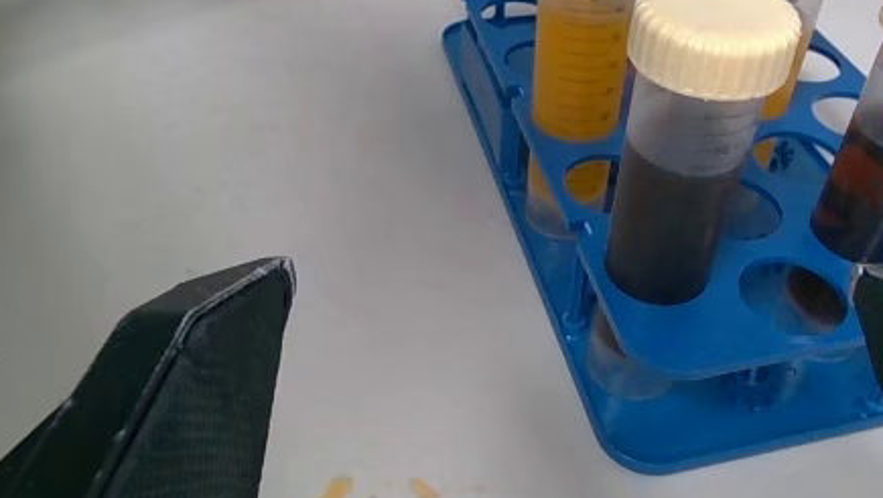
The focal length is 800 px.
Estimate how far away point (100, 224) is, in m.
0.28
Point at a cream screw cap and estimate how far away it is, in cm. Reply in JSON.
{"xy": [715, 37], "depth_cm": 15.8}
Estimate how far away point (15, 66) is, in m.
0.35
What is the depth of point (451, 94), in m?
0.34
